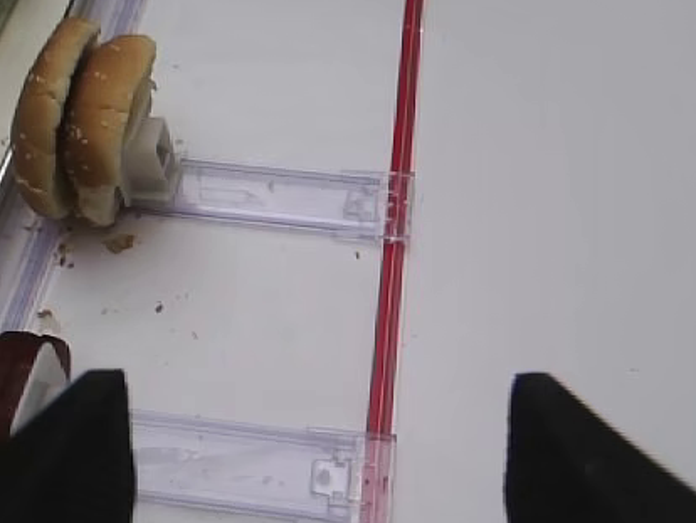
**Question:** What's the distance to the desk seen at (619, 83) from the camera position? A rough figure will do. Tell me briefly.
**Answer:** It's 450 mm away.

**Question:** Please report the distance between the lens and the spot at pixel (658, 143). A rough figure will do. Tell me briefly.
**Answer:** Its depth is about 429 mm.

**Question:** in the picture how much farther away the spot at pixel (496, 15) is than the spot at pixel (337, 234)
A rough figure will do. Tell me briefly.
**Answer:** Looks like 81 mm.

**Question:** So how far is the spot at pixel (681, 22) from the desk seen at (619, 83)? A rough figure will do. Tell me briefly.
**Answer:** It's about 66 mm.

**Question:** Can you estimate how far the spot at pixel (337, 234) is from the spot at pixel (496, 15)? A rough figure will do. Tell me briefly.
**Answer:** Somewhere around 179 mm.

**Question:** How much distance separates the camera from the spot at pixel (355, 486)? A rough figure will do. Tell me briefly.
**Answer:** About 334 mm from the camera.

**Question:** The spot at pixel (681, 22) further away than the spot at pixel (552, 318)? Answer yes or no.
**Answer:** Yes.

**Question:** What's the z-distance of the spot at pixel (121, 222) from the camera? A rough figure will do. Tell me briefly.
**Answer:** It's 393 mm away.

